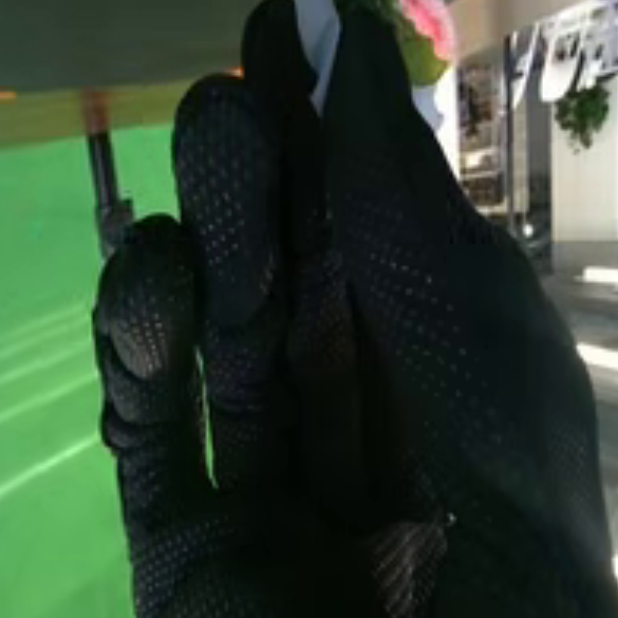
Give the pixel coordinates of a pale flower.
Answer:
(318, 20)

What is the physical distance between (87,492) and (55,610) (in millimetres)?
198

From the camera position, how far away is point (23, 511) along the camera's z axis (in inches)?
38.41

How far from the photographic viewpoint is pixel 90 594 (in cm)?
108.3

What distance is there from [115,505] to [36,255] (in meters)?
0.483

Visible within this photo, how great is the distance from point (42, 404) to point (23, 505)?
162 millimetres

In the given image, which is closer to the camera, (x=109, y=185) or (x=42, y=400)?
(x=109, y=185)

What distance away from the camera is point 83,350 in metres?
1.044

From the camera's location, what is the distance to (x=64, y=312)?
1.010 metres

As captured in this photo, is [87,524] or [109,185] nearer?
[109,185]

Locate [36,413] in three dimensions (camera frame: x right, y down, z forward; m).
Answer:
(-0.770, 0.166, 0.984)

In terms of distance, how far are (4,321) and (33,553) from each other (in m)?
0.376

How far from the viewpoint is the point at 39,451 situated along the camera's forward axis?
991mm

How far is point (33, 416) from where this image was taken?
0.979 metres

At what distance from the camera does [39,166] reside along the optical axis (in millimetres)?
962

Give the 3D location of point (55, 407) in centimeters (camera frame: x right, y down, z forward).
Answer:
(-73.3, 16.0, 100.9)

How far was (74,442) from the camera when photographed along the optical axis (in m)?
1.041
